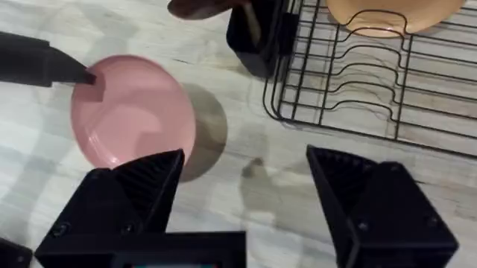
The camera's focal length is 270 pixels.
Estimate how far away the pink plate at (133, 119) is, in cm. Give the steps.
Physical span ≈ 16.5 cm
Opposite edges: (71, 115), (191, 104)
Span in pixels = √((191 − 71)² + (115 − 104)²) = 121 px
Depth = focal length × physical span ÷ span in pixels = 270 × 16.5 ÷ 121 = 36.8 cm
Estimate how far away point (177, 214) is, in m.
0.443
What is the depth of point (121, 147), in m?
0.386
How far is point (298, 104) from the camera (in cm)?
43.2
